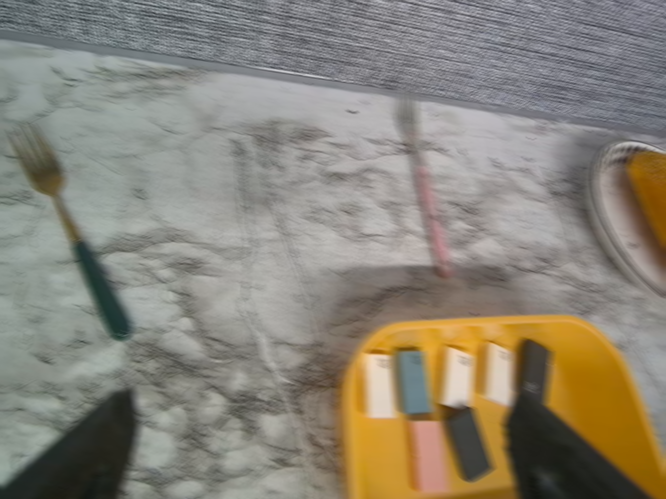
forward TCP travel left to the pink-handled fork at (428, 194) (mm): 297
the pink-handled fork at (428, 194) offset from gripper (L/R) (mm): right: 123
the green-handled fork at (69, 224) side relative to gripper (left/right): left
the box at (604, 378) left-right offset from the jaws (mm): right: 250
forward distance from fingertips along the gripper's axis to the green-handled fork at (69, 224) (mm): 206
